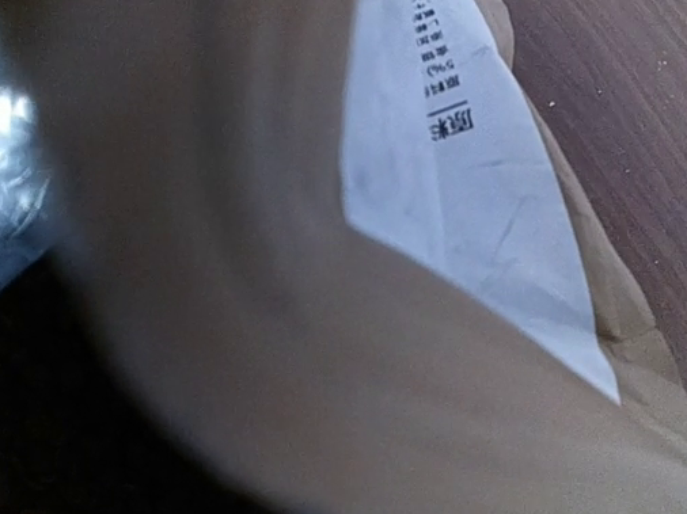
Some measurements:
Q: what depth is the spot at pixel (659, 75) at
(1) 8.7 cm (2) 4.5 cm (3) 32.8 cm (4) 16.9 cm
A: 3
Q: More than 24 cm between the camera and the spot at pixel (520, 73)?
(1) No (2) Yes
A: 2
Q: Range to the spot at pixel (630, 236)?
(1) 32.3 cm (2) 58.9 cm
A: 1
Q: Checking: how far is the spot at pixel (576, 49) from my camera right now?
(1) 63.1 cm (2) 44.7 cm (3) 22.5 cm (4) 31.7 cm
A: 4
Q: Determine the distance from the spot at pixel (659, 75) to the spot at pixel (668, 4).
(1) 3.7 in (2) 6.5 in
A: 1
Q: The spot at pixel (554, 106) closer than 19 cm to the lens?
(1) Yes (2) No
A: 2
